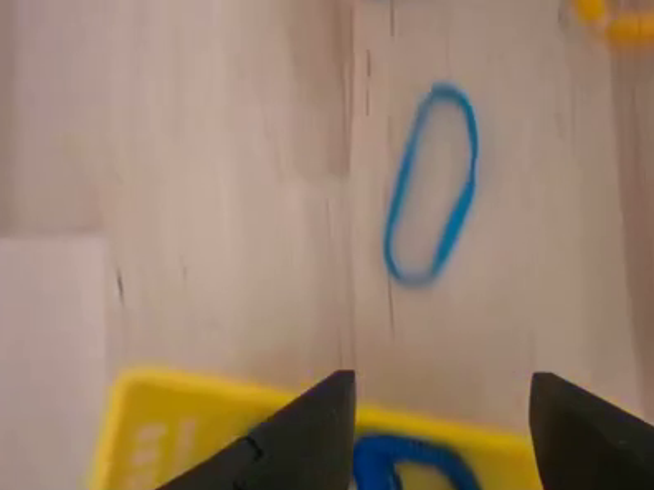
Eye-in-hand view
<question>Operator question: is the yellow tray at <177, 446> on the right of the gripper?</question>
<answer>No</answer>
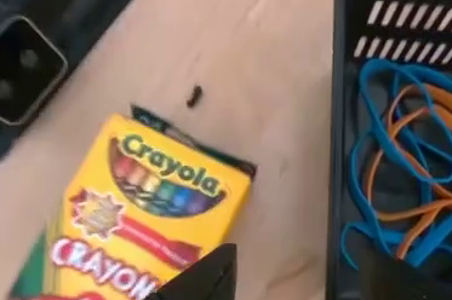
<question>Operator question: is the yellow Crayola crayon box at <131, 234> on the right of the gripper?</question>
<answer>No</answer>
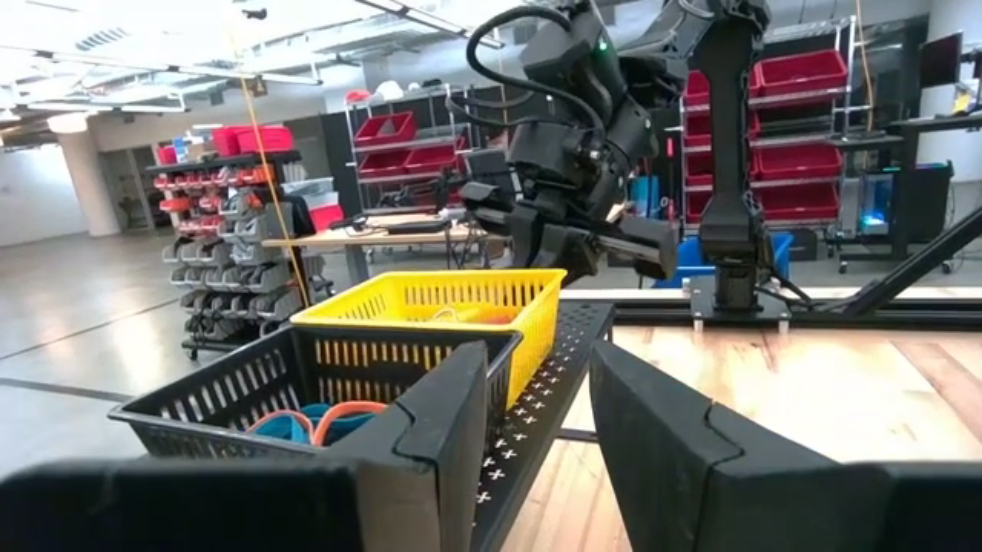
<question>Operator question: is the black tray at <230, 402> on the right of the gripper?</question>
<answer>No</answer>
